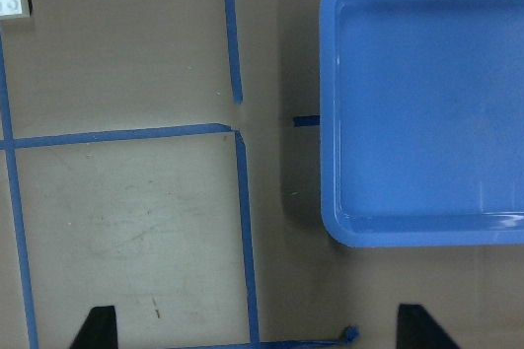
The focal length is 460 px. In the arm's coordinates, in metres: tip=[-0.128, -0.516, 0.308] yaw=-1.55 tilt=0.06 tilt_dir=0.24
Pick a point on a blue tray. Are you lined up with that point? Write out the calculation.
Blue tray: pixel (428, 47)
Spot straight below the gripper: (242, 182)
Gap right in the image ≈ 0.190 m
Gap up in the image ≈ 0.134 m
Image right, in the arm's axes = (cos(yaw), sin(yaw)) = (cos(-1.55), sin(-1.55)) = (0.021, -1.000)
Image up, in the arm's axes = (-sin(yaw), cos(yaw)) = (1.000, 0.021)
Move = gap right * image right + gap up * image up = 0.190 * (0.021, -1.000) + 0.134 * (1.000, 0.021) = (0.138, -0.187) m
Goal = tip + move = (-0.128, -0.516) + (0.138, -0.187) = (0.010, -0.703) m
Length of the move = sqrt(0.138^2 + (-0.187)^2) = 0.232 m
Lined up (within 0.02 m)? 0.232 >= 0.02, so no
